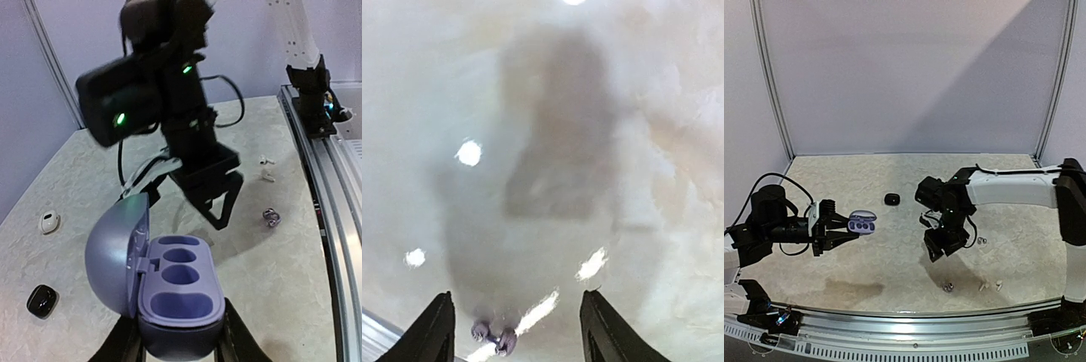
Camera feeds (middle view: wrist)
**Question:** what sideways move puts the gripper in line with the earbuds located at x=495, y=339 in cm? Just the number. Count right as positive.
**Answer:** -1.4

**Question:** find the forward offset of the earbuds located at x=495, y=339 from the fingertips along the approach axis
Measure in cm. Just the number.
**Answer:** 4.1

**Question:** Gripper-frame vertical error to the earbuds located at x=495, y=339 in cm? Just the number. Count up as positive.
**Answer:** -9.7

